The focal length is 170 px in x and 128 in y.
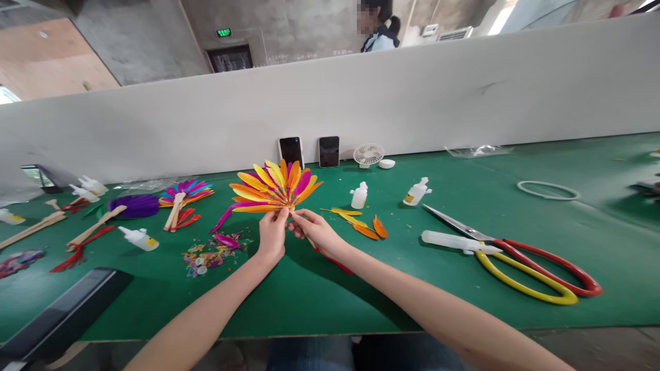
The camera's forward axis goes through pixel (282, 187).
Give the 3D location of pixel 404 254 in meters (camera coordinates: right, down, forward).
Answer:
(0.224, 0.162, 0.304)

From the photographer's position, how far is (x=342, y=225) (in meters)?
0.382

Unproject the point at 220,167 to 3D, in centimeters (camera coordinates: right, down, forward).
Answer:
(-25.6, -11.2, 69.4)

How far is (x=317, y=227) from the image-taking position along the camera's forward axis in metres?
0.282

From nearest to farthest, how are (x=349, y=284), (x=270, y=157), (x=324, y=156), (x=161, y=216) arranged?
(x=349, y=284) → (x=161, y=216) → (x=270, y=157) → (x=324, y=156)

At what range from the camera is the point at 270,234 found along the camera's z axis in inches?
11.32

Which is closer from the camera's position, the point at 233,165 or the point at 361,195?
the point at 361,195

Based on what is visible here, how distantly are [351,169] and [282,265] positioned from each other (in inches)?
19.72

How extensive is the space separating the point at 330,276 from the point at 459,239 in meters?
0.245

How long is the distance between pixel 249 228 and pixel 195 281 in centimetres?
16.2

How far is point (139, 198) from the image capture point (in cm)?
58.4

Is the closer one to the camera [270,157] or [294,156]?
[270,157]

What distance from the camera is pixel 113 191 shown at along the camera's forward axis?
0.702 meters

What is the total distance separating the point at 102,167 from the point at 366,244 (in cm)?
98.3

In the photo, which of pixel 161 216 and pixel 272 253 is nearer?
pixel 272 253

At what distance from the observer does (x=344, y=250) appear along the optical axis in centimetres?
25.3

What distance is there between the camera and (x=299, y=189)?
33.6cm

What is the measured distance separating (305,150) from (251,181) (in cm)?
36.4

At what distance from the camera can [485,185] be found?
1.640 feet

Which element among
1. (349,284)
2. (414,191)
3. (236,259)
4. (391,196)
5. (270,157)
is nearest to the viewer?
(349,284)

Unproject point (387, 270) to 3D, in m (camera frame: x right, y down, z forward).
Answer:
(0.148, 0.153, 0.231)

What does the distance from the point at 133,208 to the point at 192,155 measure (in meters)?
0.307

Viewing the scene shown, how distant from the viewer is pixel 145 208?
20.93 inches
